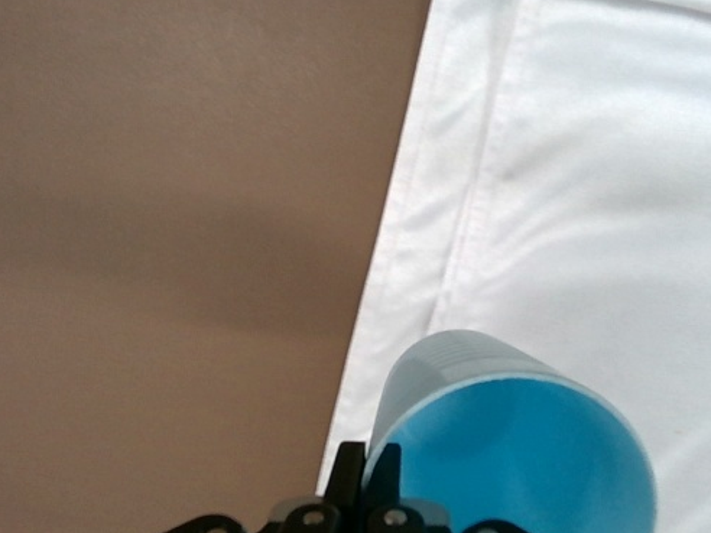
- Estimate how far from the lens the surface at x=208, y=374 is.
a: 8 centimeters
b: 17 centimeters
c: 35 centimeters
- c: 35 centimeters
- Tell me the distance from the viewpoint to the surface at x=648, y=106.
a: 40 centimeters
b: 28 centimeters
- b: 28 centimeters
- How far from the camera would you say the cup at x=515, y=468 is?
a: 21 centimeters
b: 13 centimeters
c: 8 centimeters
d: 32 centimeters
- a: 21 centimeters
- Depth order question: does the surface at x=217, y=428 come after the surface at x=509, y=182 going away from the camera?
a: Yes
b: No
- a: Yes
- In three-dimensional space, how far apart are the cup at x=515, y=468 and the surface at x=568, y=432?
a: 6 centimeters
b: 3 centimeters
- b: 3 centimeters
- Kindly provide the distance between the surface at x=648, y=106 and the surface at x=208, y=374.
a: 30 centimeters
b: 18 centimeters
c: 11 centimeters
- a: 30 centimeters
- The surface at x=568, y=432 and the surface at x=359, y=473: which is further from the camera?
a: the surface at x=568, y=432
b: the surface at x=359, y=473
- a: the surface at x=568, y=432
